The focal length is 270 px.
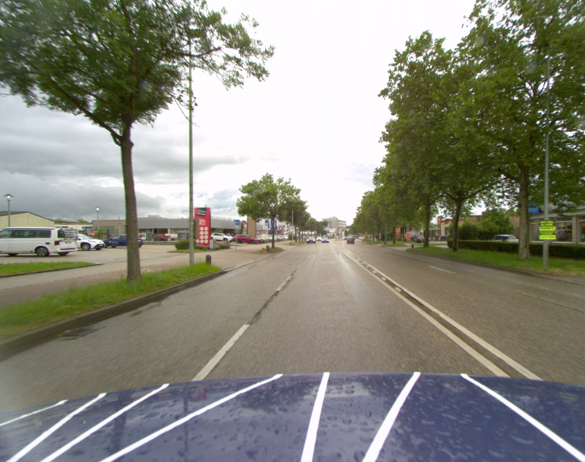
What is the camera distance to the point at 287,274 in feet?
39.7

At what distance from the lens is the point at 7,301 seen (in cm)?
778

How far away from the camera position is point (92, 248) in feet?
89.4

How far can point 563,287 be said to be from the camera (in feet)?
27.2

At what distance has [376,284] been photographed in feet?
28.9

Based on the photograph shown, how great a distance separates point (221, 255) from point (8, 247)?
12815 mm

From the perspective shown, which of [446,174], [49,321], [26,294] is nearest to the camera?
[49,321]

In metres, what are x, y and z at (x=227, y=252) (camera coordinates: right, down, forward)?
(-5.78, 2.05, 25.88)

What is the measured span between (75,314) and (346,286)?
6680 mm

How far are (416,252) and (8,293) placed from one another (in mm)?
27172

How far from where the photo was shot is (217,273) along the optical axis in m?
12.5

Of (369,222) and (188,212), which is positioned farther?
(369,222)

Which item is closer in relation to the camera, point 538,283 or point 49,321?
point 49,321

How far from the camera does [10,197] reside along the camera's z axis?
24.5 meters

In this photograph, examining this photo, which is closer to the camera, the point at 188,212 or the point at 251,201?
the point at 188,212

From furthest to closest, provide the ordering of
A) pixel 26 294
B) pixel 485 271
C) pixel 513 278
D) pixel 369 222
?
pixel 369 222, pixel 485 271, pixel 513 278, pixel 26 294

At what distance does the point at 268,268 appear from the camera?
591 inches

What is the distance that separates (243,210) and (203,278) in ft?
56.2

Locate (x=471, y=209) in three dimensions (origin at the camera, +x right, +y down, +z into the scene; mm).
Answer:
(20042, -2407, 27445)

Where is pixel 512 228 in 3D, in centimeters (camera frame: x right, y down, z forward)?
(3357, -37, 3667)

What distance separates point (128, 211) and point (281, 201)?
18.7 m

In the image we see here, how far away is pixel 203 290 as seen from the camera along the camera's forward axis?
9.44 metres

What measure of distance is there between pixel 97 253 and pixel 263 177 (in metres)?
15.7
